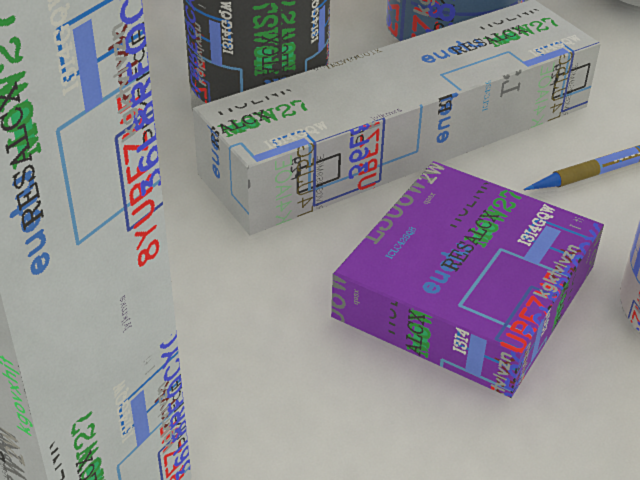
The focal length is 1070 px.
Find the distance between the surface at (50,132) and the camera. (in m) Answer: 0.235 meters
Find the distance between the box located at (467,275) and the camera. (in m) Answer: 0.406 meters
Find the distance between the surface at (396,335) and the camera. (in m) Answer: 0.407 meters
